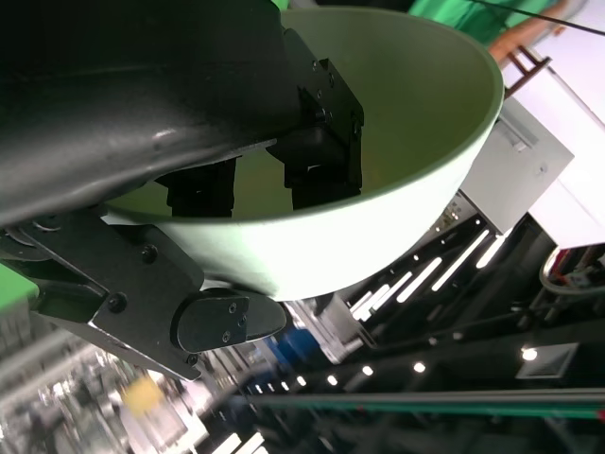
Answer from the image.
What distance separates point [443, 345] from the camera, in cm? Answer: around 508.3 centimeters
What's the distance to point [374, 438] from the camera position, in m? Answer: around 4.696 meters
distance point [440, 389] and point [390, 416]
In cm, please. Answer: around 75.7 centimeters
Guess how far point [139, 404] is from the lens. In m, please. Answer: around 1.403 meters
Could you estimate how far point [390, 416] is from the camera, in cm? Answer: around 487.1 centimeters
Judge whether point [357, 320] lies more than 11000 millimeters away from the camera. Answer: no
